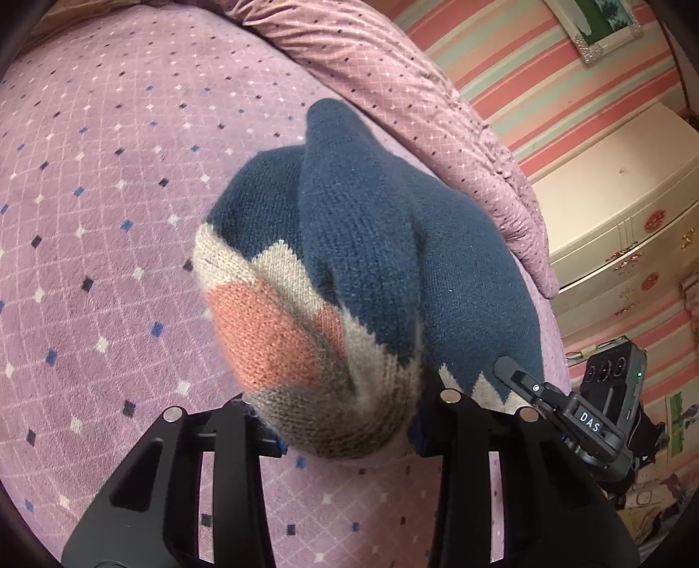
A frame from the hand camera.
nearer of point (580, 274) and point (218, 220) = point (218, 220)
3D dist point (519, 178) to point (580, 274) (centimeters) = 98.1
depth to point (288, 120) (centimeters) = 28.8
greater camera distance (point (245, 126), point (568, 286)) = point (568, 286)
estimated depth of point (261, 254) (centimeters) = 11.4
